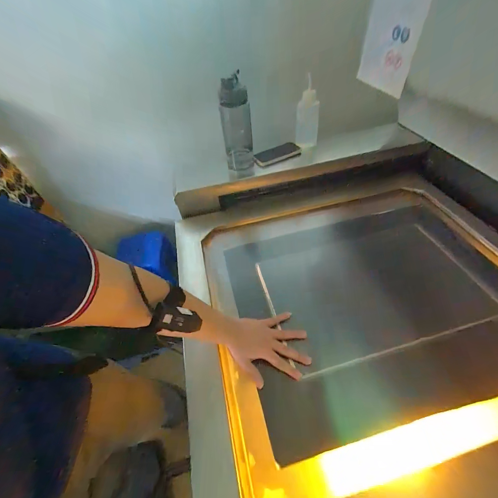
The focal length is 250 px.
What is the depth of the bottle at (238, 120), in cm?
75.5
